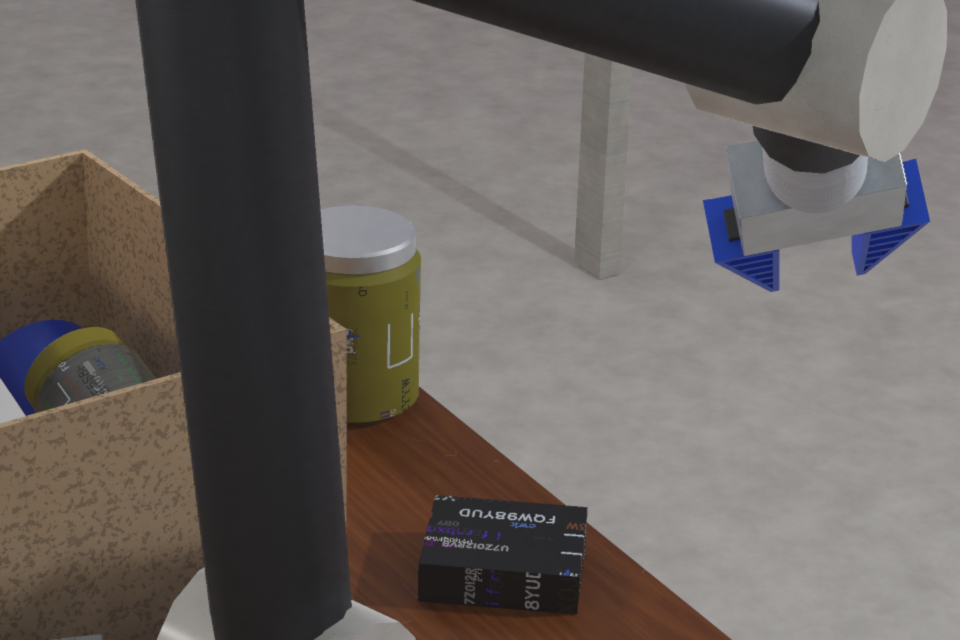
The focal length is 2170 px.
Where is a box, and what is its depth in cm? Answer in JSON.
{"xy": [503, 554], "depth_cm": 121.0}
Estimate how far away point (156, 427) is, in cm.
108.6
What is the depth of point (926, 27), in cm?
82.0
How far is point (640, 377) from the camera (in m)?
2.937
